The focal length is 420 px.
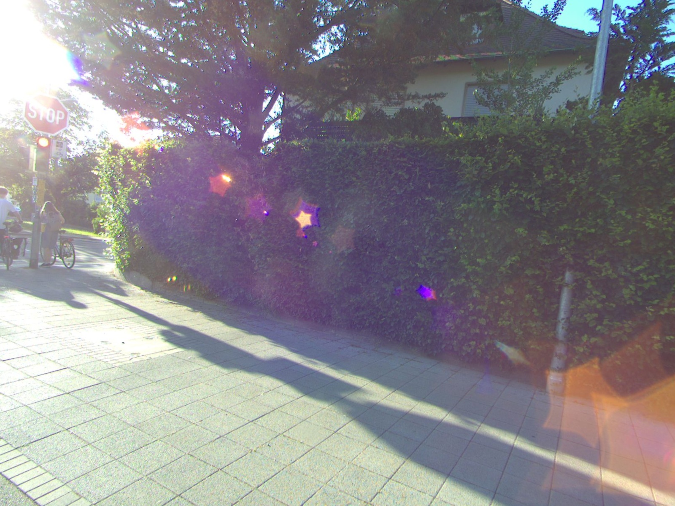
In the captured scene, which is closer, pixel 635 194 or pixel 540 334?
pixel 635 194

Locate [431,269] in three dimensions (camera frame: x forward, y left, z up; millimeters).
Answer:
(5514, -1256, -214)

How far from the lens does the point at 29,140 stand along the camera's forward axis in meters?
31.1

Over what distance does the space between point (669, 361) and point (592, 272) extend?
1442 mm

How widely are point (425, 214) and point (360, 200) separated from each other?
98cm

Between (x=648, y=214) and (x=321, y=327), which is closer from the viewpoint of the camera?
(x=648, y=214)

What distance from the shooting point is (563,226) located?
471cm

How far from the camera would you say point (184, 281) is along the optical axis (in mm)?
8095

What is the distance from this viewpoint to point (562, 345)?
15.3ft

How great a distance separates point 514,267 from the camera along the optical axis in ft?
16.6

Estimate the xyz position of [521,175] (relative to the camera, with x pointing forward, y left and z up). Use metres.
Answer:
(4.87, -2.16, 0.88)

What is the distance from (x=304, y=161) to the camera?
252 inches

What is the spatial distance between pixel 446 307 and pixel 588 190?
2.09 m

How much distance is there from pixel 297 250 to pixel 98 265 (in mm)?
9690

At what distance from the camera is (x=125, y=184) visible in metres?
8.93

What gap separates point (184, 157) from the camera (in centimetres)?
772

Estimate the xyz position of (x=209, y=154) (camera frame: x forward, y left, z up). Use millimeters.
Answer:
(7369, 2237, 1656)

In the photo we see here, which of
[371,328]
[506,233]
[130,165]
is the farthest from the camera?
[130,165]

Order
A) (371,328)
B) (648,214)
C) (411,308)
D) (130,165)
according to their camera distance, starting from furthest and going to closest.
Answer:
(130,165) → (371,328) → (411,308) → (648,214)

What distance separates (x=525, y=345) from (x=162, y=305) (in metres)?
5.79

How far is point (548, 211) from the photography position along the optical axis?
4.70 m

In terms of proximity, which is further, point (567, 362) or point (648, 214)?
point (567, 362)

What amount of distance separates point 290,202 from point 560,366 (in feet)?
14.1
